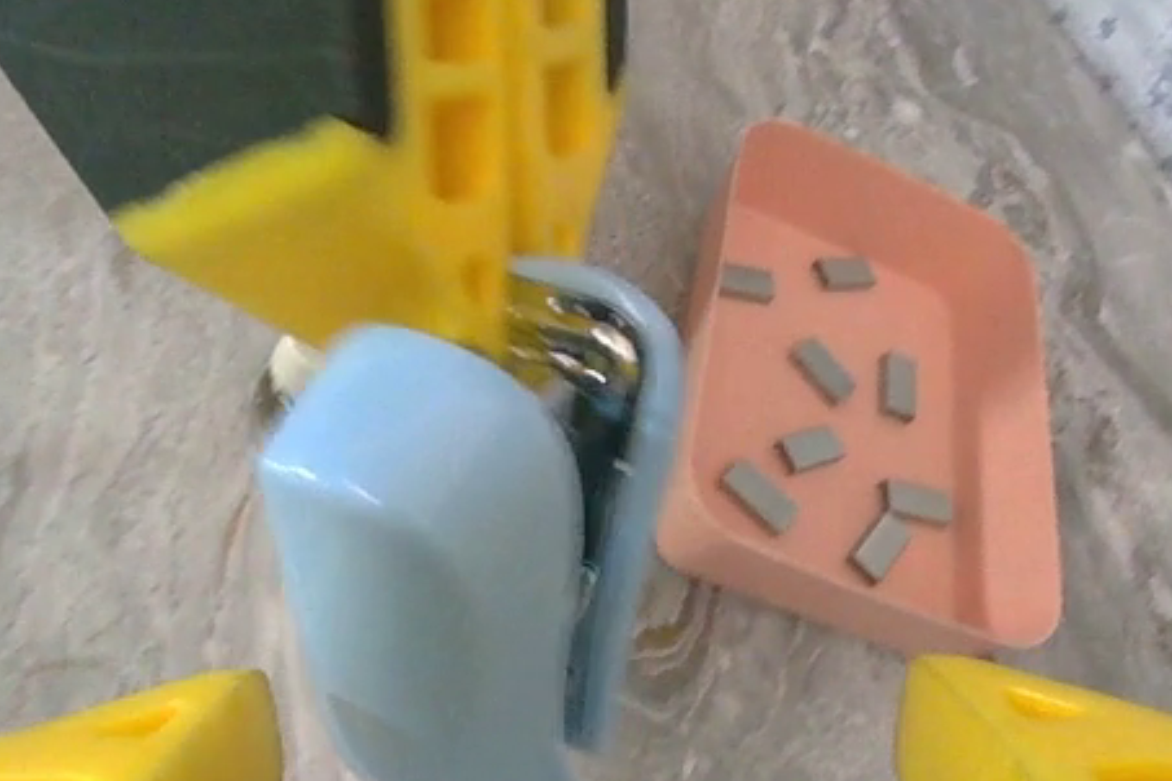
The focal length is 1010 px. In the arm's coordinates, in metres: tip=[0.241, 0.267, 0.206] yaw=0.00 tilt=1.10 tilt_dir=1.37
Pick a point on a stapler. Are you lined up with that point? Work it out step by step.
Stapler: pixel (435, 588)
Going straight down, the gripper lands at: (553, 737)
Error right in the image ≈ -0.018 m
Error up in the image ≈ 0.005 m
Image right, in the arm's axes = (cos(yaw), sin(yaw)) = (cos(0.00), sin(0.00)) = (1.000, 0.000)
Image up, in the arm's axes = (-sin(yaw), cos(yaw)) = (0.000, 1.000)
Move = error right × image right + error up × image up = -0.018 × (1.000, 0.000) + 0.005 × (0.000, 1.000) = (-0.018, 0.005) m
New position = tip + move = (0.241, 0.267) + (-0.018, 0.005) = (0.223, 0.272) m
Distance to move = √((-0.018)² + 0.005²) = 0.019 m
Lined up (within 0.02 m)? 0.019 < 0.02, so yes
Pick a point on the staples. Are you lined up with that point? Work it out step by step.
Staples: pixel (821, 371)
Going straight down, the gripper lands at: (553, 737)
Error right in the image ≈ 0.166 m
Error up in the image ≈ 0.183 m
Image right, in the arm's axes = (cos(yaw), sin(yaw)) = (cos(0.00), sin(0.00)) = (1.000, 0.000)
Image up, in the arm's axes = (-sin(yaw), cos(yaw)) = (0.000, 1.000)
Move = error right × image right + error up × image up = 0.166 × (1.000, 0.000) + 0.183 × (0.000, 1.000) = (0.166, 0.183) m
New position = tip + move = (0.241, 0.267) + (0.166, 0.183) = (0.407, 0.450) m
Distance to move = √(0.166² + 0.183²) = 0.247 m
Lined up (within 0.02 m)? 0.247 ≥ 0.02, so no
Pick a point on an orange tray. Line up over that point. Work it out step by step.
Orange tray: pixel (963, 290)
Going straight down, the gripper lands at: (553, 737)
Error right in the image ≈ 0.236 m
Error up in the image ≈ 0.232 m
Image right, in the arm's axes = (cos(yaw), sin(yaw)) = (cos(0.00), sin(0.00)) = (1.000, 0.000)
Image up, in the arm's axes = (-sin(yaw), cos(yaw)) = (0.000, 1.000)
Move = error right × image right + error up × image up = 0.236 × (1.000, 0.000) + 0.232 × (0.000, 1.000) = (0.236, 0.232) m
New position = tip + move = (0.241, 0.267) + (0.236, 0.232) = (0.477, 0.499) m
Distance to move = √(0.236² + 0.232²) = 0.331 m
Lined up to begin with (within 0.02 m)? 0.331 ≥ 0.02, so no
